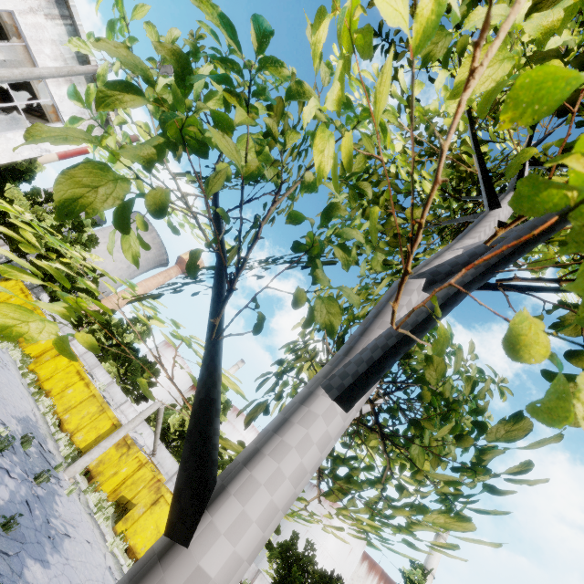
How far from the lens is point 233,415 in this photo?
184 feet

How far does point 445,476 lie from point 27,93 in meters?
31.9

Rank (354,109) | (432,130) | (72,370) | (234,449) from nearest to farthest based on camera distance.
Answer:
(354,109) < (234,449) < (432,130) < (72,370)

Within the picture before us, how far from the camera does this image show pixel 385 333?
3.72 feet

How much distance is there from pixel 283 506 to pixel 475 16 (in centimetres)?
231

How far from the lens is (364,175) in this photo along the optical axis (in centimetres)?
408

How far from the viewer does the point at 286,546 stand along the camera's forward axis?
21484mm

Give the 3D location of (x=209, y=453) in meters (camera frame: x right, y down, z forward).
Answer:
(-0.31, 0.61, 1.09)

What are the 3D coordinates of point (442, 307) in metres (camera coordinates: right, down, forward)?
(0.52, 0.05, 1.01)

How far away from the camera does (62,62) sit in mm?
12305

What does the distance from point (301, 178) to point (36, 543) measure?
11988 mm

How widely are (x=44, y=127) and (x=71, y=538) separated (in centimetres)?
1409

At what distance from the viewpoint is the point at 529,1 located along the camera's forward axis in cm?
208

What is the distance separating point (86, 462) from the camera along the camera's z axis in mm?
13766

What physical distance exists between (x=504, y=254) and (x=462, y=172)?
16.3ft

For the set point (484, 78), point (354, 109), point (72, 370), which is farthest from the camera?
point (72, 370)

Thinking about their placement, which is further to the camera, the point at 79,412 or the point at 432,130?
the point at 79,412

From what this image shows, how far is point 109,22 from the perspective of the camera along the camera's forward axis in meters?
1.66

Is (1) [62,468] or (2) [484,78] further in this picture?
(1) [62,468]

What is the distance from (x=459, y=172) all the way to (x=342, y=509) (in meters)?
5.23

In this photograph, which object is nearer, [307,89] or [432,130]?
[307,89]

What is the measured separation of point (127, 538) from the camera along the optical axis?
13.8 m

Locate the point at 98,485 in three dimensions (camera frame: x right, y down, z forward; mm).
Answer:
(-10200, 10200, 15359)
